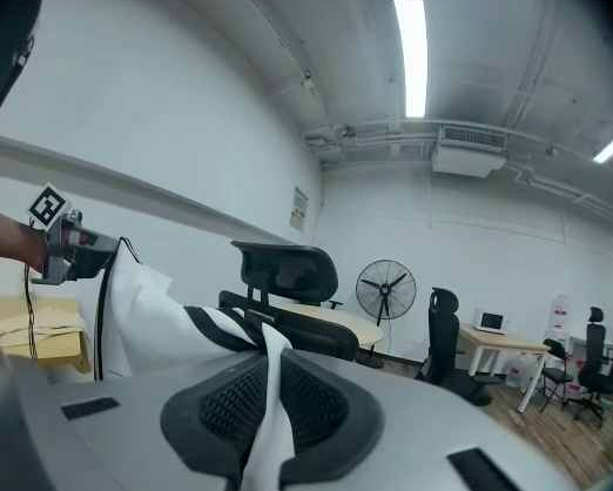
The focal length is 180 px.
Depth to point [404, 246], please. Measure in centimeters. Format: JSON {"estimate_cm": 258.7}
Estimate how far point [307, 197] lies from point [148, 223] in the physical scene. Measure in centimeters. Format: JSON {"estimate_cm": 219.4}
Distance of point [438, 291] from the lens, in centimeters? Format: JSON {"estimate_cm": 121.0}
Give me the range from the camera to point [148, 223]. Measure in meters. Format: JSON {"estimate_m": 0.938}
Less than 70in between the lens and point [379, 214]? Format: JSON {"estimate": false}
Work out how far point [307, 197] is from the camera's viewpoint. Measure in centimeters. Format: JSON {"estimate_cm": 276.5}
